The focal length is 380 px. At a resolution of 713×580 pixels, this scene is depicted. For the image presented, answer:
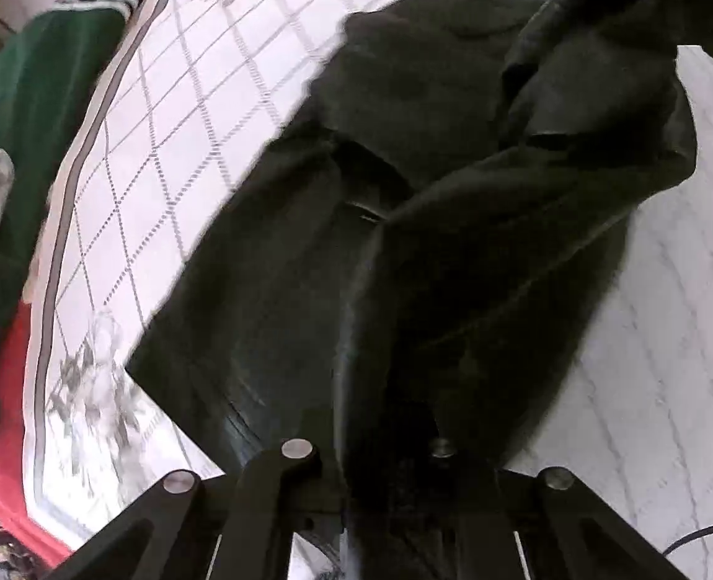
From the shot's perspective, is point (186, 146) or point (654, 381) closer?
point (654, 381)

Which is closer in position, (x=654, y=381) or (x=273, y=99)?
(x=654, y=381)

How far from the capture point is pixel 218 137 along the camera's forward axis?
0.291m

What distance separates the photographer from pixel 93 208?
1.027ft

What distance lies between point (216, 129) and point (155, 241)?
0.358 ft

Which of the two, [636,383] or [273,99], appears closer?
[636,383]

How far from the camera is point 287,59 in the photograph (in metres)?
0.291

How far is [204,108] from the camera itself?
0.302 metres

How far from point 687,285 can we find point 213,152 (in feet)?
1.230

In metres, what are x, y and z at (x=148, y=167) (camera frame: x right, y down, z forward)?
(-0.194, -0.112, 0.306)

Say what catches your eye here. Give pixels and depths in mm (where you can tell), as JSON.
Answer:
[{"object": "white quilt", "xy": [162, 114], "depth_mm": 315}, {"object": "coat", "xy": [422, 238]}]

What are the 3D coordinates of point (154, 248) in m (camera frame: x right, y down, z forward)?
(-0.171, -0.034, 0.291)

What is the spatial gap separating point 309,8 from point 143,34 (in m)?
0.225

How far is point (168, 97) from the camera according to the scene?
0.318 m

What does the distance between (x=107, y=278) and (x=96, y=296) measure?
0.071 feet

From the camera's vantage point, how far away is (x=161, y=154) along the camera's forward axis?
304 millimetres

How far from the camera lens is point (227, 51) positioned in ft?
1.024

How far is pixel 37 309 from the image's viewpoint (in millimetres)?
310
